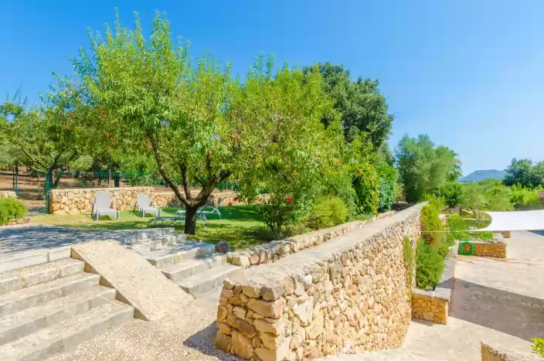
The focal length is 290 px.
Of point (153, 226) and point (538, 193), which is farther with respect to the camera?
point (538, 193)

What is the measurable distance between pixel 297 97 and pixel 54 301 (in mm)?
6450

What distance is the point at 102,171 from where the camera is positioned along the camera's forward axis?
24.2m

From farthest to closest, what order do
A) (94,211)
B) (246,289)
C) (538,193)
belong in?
(538,193), (94,211), (246,289)

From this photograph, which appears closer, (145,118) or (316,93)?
(145,118)

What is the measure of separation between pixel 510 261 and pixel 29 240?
16.0 metres

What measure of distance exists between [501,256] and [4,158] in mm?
28357

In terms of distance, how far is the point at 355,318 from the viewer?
15.8 feet

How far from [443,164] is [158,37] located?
19.6 metres

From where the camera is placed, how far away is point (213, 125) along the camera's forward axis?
249 inches

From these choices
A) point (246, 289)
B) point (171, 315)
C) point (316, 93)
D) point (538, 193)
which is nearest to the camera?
point (246, 289)

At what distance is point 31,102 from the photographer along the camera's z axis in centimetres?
1849

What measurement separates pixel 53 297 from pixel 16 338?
2.62 feet

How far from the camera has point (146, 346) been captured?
309 centimetres

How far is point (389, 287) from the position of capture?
637cm

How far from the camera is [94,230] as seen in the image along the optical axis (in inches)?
321

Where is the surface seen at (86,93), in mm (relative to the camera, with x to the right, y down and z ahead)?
(-4586, -2160, 7244)

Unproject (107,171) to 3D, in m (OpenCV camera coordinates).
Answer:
(-13.49, -0.71, 24.10)

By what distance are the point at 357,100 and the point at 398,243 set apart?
13930 mm

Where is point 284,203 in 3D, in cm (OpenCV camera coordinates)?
(41, 74, 941)

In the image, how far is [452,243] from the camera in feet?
42.9

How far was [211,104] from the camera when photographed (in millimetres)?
7080

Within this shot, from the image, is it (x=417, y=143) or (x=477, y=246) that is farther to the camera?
(x=417, y=143)
